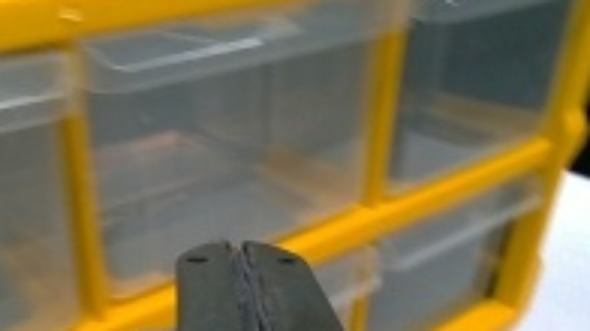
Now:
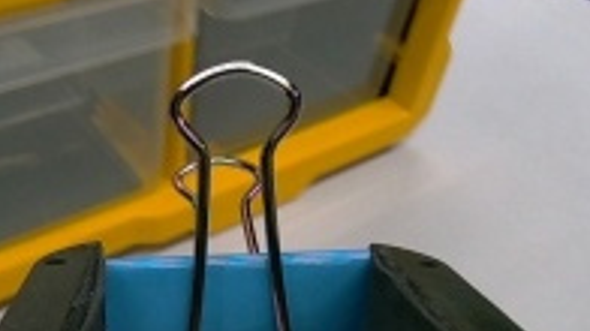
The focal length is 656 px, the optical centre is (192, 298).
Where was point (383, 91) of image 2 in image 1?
[489, 294]
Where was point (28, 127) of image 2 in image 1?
out of view
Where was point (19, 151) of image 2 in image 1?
out of view
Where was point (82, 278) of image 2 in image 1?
on the gripper
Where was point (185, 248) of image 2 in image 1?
out of view
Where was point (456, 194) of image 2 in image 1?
out of view
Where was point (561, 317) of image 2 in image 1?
out of view
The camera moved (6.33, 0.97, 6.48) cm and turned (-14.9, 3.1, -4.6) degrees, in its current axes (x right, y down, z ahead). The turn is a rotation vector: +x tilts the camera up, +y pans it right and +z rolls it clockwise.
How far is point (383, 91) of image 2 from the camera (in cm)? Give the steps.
Same point in image 1: (489, 294)
Lens distortion: small
Corrected for the turn = (489, 294) rotated by (14.9, -3.1, 4.6) degrees = (462, 145)
Shift in x = 462 − 383 = 79 px
Pixels from centre = 462 − 192 = 270 px
Depth = (focal length × move right − pixels from centre × move ahead) ÷ shift = (656 × 6.33 − 270 × 6.48) ÷ 79 = (4152.48 − 1749.6) ÷ 79 = 2402.88 ÷ 79 = 30.4 cm
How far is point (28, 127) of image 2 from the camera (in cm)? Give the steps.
Same point in image 1: out of view, so can't triangulate
Depth by eye ≈ 20.0 cm
